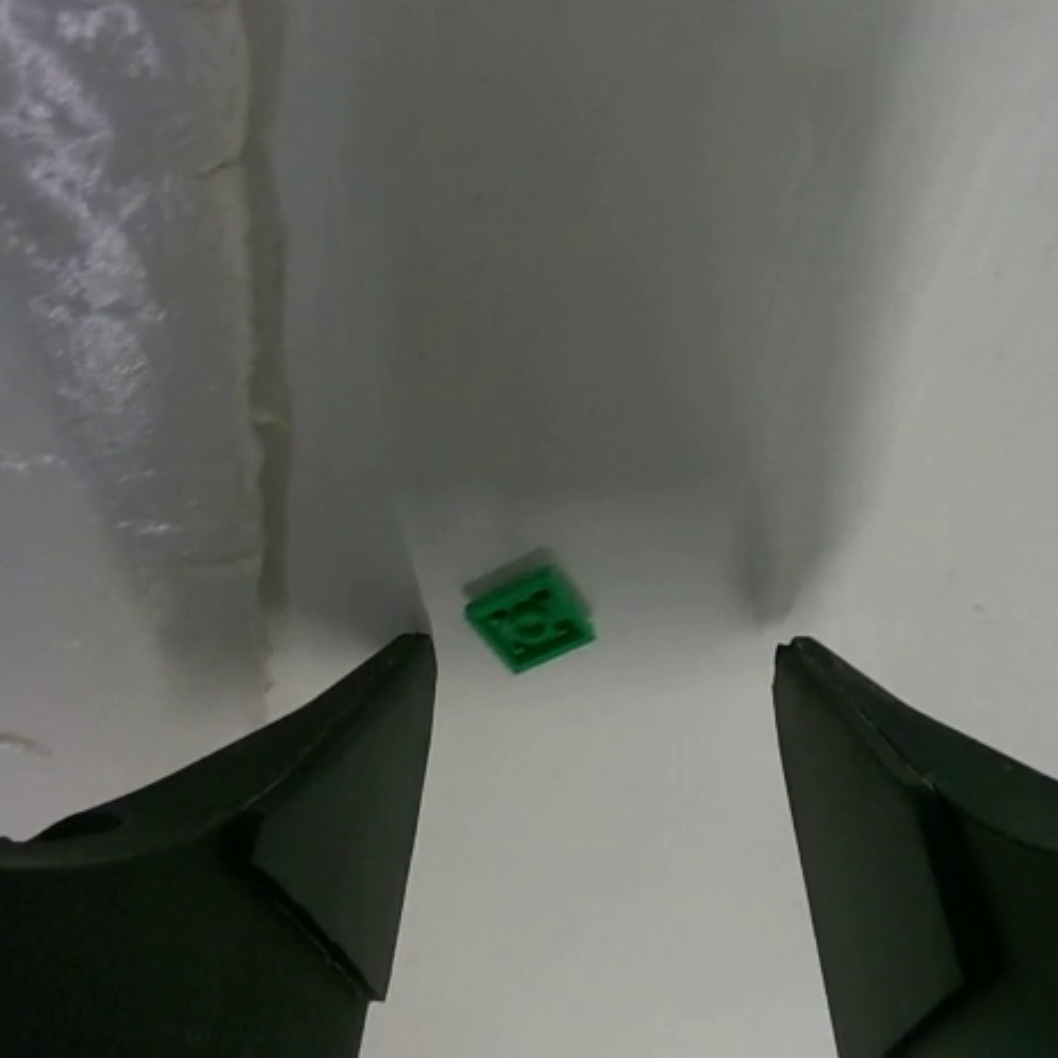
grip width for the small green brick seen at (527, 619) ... 0.017 m.
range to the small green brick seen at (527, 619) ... 0.144 m.
